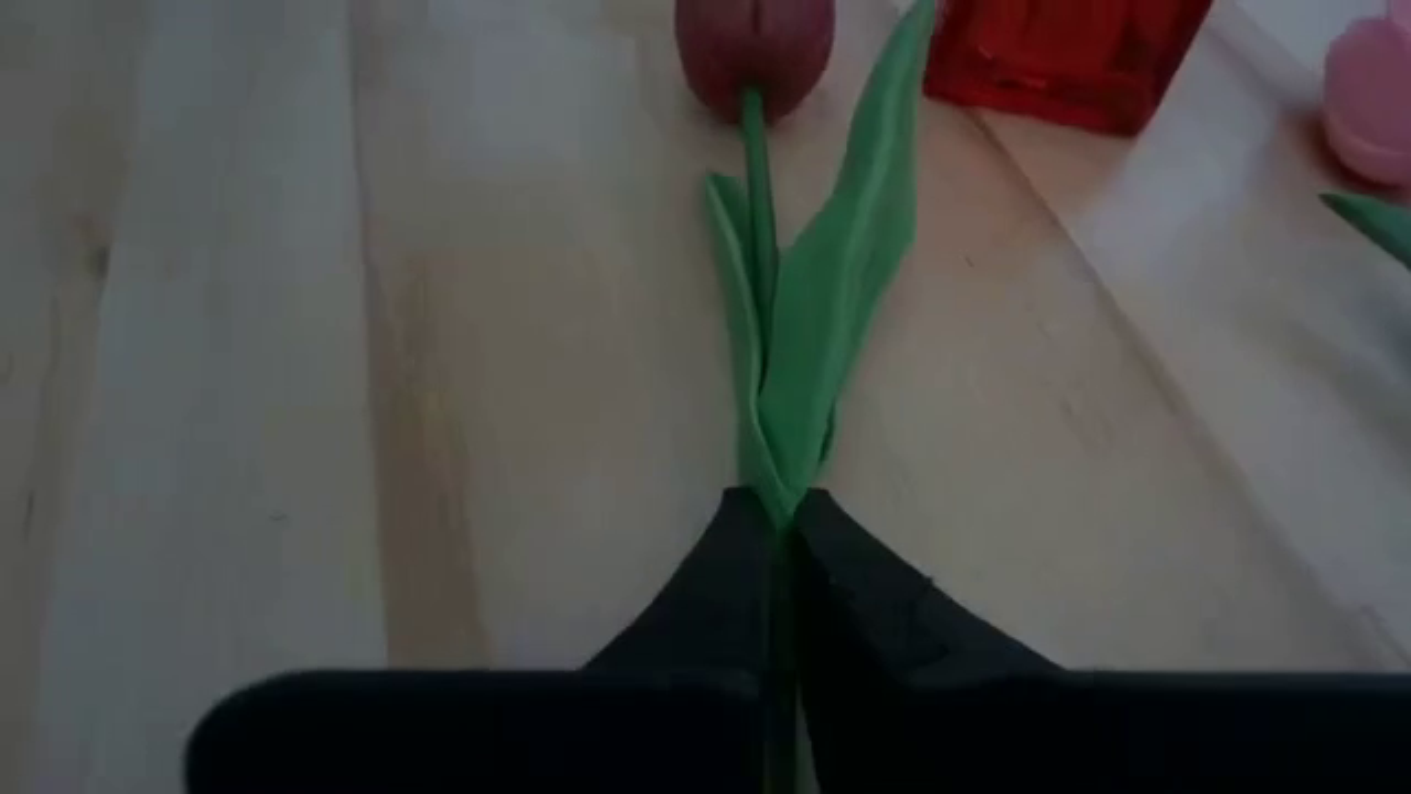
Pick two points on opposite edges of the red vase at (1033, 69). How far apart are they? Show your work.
Real size ≈ 5.2 cm
Edge pixels: (927, 69), (1176, 69)
Size in the image = 1176 − 927 = 249 px
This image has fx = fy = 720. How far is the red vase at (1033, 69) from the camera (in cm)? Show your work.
Depth = focal length × real size / size in the image = 720 × 5.2 / 249 = 15.0 cm
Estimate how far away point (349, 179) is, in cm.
13.1
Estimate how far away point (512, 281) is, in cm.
12.1
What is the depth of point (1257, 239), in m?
0.132
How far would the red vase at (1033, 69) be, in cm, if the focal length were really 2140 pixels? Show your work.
Depth = focal length × real size / size in the image = 2140 × 5.2 / 249 = 44.7 cm
